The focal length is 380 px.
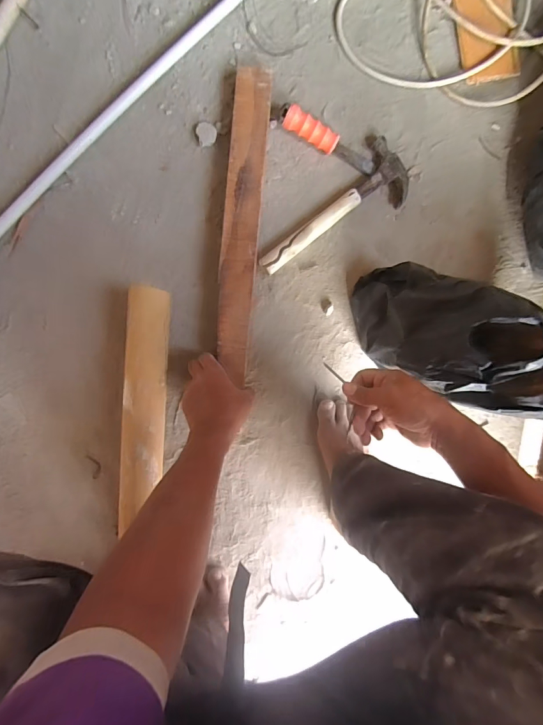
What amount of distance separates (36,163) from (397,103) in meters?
0.568

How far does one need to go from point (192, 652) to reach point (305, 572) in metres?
0.218

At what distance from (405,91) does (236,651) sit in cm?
80.4

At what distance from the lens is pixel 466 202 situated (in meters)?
0.655

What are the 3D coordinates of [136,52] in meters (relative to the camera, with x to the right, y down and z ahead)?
(-0.200, -0.459, 0.571)

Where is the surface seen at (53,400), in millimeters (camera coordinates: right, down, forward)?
(-342, 60, 604)

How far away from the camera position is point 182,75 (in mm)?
581

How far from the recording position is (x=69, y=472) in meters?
0.613

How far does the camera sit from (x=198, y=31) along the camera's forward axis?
57.7 centimetres

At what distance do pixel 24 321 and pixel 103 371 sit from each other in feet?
0.453

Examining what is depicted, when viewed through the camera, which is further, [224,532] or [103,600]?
[224,532]

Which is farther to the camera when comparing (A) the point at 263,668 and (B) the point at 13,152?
(A) the point at 263,668

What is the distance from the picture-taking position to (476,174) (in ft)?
2.126

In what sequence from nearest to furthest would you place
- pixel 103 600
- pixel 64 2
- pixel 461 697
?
pixel 461 697 < pixel 103 600 < pixel 64 2

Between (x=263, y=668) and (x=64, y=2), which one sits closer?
(x=64, y=2)

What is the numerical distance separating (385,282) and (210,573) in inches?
21.59

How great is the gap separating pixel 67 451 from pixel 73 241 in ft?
1.075

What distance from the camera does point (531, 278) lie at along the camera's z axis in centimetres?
67.1

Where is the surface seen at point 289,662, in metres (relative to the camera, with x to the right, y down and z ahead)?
(0.030, 0.502, 0.644)

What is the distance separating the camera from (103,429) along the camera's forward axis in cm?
61.3

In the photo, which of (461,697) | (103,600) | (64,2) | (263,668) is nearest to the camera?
(461,697)

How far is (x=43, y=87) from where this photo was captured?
0.560 m

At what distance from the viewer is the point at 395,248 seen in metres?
0.648
